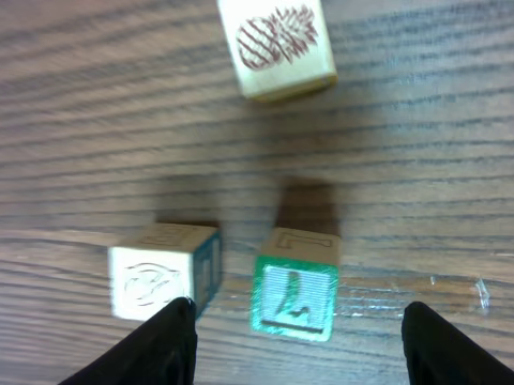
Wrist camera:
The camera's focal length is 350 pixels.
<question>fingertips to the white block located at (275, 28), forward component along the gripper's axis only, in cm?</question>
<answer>4.1 cm</answer>
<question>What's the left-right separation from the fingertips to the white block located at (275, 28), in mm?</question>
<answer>10 mm left</answer>
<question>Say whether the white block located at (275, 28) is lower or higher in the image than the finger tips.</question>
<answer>higher</answer>
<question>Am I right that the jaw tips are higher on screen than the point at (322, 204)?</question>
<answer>no</answer>
